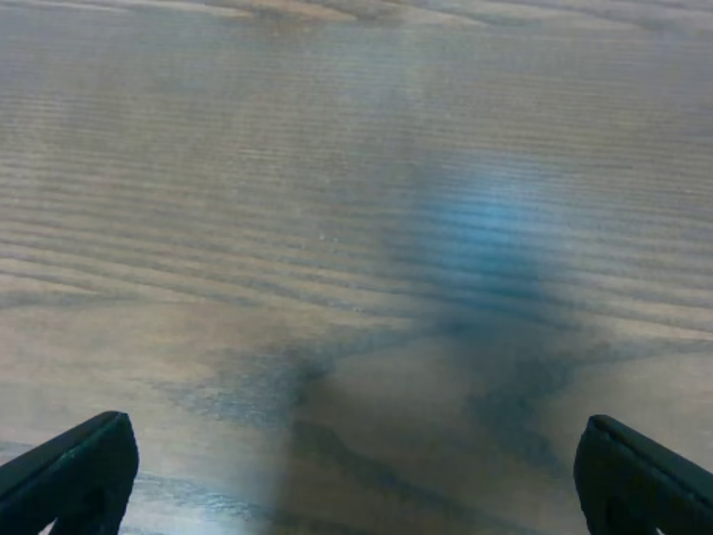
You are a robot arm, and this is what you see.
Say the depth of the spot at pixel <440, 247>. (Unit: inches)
I'd say 8.4in.
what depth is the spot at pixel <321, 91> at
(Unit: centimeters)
The depth is 25.6cm.
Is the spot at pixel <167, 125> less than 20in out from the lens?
yes
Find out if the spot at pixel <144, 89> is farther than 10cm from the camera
yes
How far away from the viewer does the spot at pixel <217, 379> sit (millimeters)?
Approximately 190mm.
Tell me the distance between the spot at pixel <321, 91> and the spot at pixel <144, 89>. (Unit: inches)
My estimate is 3.8in.
